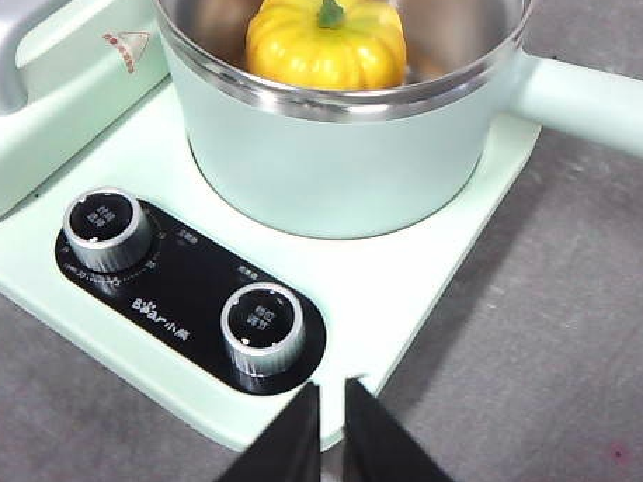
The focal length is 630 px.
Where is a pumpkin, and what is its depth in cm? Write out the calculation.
Pixel: (326, 37)
Endpoints: (248, 28), (404, 43)
Span in the image = √((404 − 248)² + (43 − 28)²) = 157 px
True span ≈ 7.5 cm
Distance = focal length × true span ÷ span in the image = 630 × 7.5 ÷ 157 = 30.1 cm
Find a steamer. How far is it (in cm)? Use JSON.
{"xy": [347, 159], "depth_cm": 24.5}
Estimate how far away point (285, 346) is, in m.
0.246
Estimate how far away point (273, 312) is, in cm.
25.2
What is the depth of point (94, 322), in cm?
26.9
